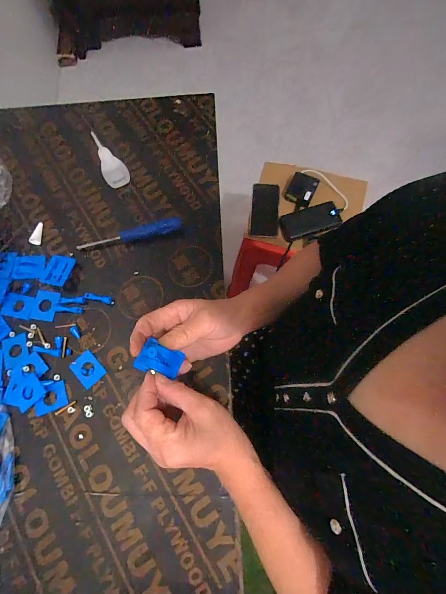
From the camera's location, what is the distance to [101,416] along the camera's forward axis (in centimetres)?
36.5

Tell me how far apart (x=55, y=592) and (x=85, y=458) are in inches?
5.21

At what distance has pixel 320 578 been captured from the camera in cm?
27.9

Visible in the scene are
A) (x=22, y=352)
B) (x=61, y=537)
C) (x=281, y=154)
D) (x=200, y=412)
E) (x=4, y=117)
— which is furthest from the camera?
(x=281, y=154)

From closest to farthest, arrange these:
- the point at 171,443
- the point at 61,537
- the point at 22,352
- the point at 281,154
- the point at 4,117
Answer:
the point at 171,443, the point at 61,537, the point at 22,352, the point at 4,117, the point at 281,154

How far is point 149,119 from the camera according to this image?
0.495 meters

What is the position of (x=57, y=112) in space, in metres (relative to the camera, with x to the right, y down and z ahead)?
(-0.284, -0.318, 0.502)

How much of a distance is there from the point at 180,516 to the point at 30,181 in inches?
20.87

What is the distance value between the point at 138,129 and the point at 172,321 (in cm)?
35.8

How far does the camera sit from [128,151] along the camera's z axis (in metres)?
0.483

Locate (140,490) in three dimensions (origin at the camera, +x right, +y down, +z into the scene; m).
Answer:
(-0.097, 0.226, 0.340)

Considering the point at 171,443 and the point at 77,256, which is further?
the point at 77,256

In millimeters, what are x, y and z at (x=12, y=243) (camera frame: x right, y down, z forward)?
(-313, -79, 435)

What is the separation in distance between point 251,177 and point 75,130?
3.400 ft

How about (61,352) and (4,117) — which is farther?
(4,117)

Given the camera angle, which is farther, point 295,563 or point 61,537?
point 61,537

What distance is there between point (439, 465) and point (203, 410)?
17.7 centimetres

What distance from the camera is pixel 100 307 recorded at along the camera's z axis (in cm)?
40.3

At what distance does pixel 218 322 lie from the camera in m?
0.323

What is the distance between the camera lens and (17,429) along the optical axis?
36.2cm

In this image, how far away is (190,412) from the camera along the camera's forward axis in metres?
0.268

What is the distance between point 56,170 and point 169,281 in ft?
0.908

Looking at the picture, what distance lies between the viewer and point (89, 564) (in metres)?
0.322
